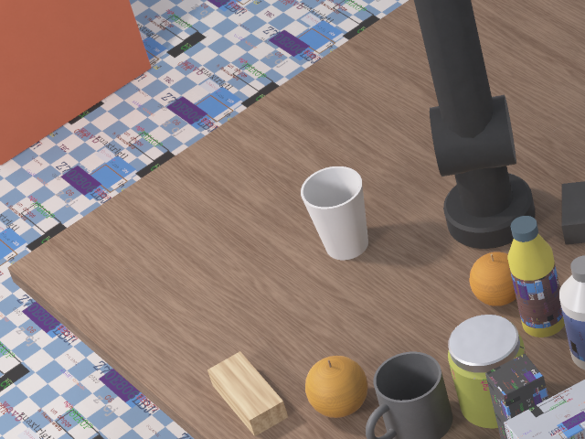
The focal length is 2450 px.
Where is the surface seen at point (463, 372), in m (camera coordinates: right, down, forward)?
(0.191, 0.171, 2.727)

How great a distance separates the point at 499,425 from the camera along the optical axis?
2.619 m

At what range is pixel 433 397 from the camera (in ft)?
9.002

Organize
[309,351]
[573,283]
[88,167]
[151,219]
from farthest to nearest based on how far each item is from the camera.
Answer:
[88,167] → [151,219] → [309,351] → [573,283]

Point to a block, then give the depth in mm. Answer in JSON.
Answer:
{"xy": [248, 393], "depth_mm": 2865}

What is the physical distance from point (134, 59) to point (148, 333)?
145.4cm

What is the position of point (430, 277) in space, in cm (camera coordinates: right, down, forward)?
(16.8, 7.1, 298.3)

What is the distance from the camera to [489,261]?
2.893 metres

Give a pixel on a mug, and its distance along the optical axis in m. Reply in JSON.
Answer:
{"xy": [410, 399], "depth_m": 2.834}

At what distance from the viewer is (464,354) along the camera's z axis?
2723 millimetres

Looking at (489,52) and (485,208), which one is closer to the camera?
(485,208)

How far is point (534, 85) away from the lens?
3.207m

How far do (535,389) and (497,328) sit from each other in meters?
0.194

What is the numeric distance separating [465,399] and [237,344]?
34.2cm

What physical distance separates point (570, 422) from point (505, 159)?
597 mm

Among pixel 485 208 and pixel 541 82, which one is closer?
pixel 485 208

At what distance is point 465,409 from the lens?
2774 mm

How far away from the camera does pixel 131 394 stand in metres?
3.832

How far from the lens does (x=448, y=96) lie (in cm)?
286.4
